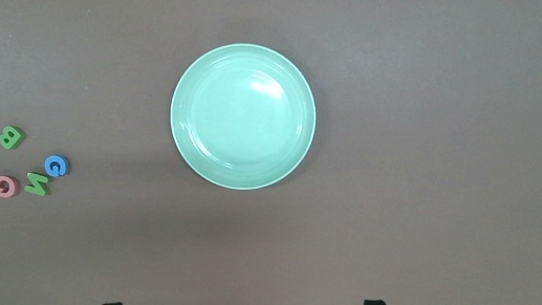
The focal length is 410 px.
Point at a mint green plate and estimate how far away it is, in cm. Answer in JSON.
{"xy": [243, 104], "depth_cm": 57.1}
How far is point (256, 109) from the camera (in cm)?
57.1
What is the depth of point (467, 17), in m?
0.55
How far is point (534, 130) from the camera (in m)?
0.57
